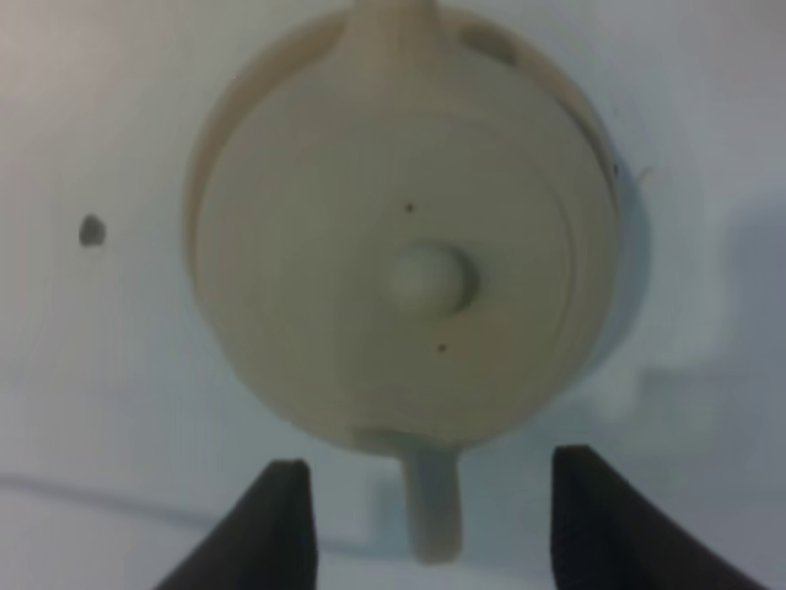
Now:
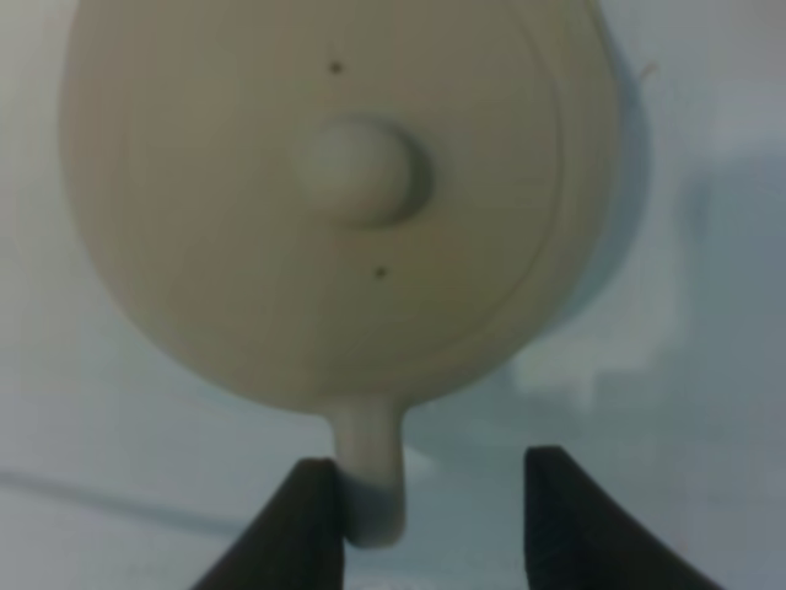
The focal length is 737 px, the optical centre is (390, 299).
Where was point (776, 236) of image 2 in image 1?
[762, 302]
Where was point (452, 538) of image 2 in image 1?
[499, 567]
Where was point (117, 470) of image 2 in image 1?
[217, 511]
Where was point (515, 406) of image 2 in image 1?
[548, 451]
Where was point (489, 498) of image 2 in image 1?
[529, 531]
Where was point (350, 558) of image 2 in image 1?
[412, 586]
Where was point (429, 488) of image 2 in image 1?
[477, 523]
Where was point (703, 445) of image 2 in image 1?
[712, 481]
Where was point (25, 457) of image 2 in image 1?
[143, 503]
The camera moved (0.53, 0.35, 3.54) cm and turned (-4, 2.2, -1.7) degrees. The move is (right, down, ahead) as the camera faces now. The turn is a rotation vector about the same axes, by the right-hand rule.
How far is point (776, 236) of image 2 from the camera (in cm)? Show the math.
Match in image 1: (762, 302)
Lens distortion: small
Without the rotation = (762, 302) rotated by (4, -2.2, 1.7) degrees = (728, 261)
Shift in x = 728 - 776 = -48 px
Pixels from centre = 728 - 390 = 338 px
Depth = (focal length * move right - pixels from centre * move ahead) / shift = (737 * 0.53 - 338 * 3.54) / (-48) = (390.61 - 1196.52) / (-48) = -805.91 / (-48) = 16.8 cm
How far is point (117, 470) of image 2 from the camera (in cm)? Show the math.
Match in image 1: (217, 511)
Lens distortion: small
Without the rotation = (217, 511) rotated by (4, -2.2, 1.7) degrees = (185, 453)
Shift in x = 185 - 117 = 68 px
Pixels from centre = 185 - 390 = -205 px
Depth = (focal length * move right - pixels from centre * move ahead) / shift = (737 * 0.53 - (-205) * 3.54) / 68 = (390.61 - (-725.7)) / 68 = 1116.31 / 68 = 16.4 cm
